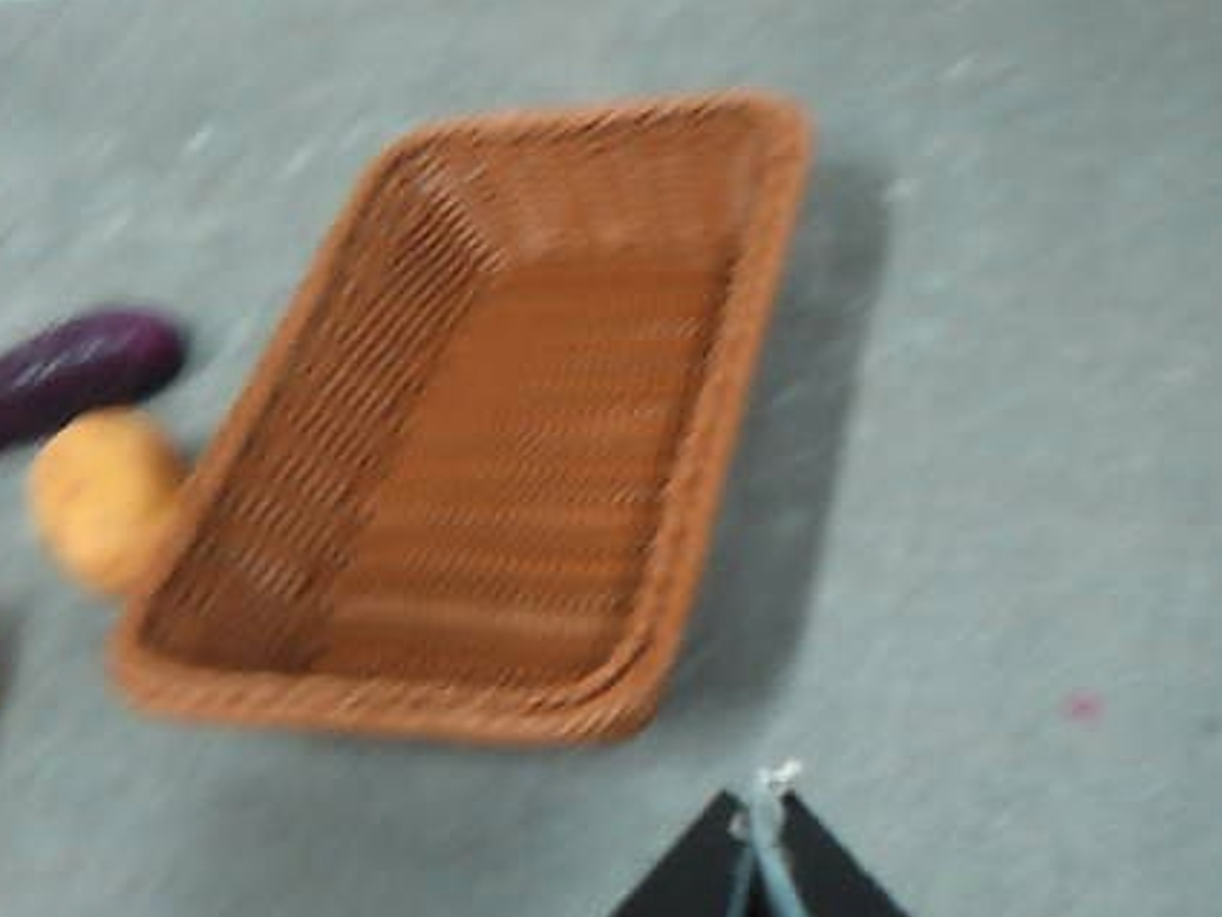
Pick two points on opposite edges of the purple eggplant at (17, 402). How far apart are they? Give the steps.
Actual size ≈ 3.7 cm
Opposite edges: (0, 357), (31, 438)
Apparent size = √((31 - 0)² + (438 - 357)²) = 87 px
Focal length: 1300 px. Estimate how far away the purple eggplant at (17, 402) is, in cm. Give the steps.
Distance = focal length · actual size / apparent size = 1300 · 3.7 / 87 = 55.3 cm
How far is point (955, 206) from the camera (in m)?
0.53
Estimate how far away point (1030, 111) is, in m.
0.56
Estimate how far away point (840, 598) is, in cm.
43.1
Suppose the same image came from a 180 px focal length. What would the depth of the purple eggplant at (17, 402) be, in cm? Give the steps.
Distance = focal length · actual size / apparent size = 180 · 3.7 / 87 = 7.7 cm
